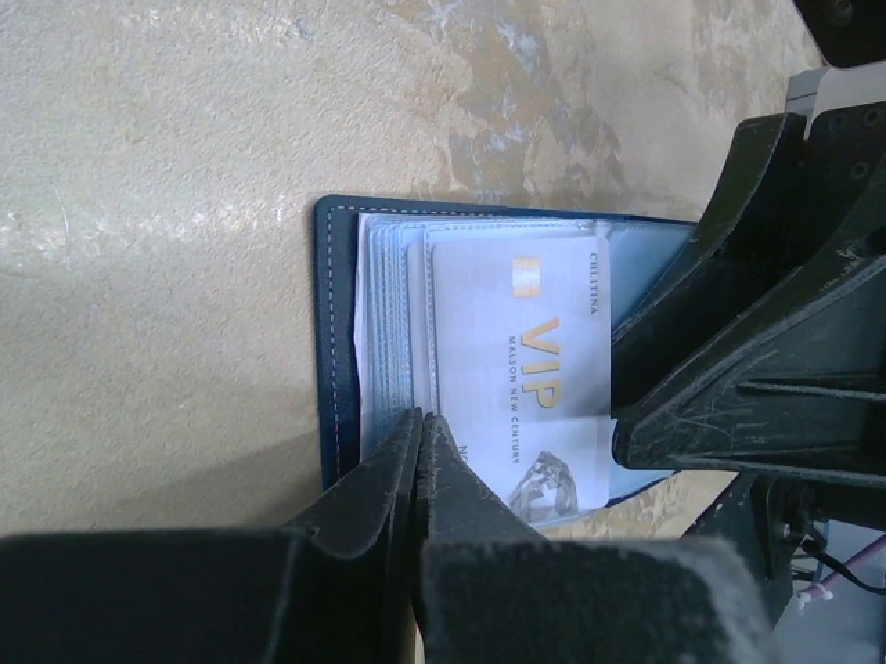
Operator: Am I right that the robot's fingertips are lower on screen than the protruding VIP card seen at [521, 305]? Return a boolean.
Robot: True
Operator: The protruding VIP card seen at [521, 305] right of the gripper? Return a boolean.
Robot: True
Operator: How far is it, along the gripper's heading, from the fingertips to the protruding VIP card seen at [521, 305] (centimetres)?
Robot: 2.8 centimetres
